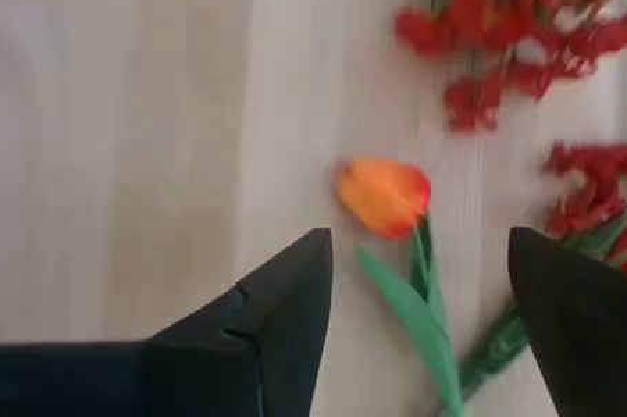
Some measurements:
the orange tulip at <383, 186> distance along gripper axis - 88 mm.
the orange tulip at <383, 186> L-R distance from jaws - Left 9 mm.
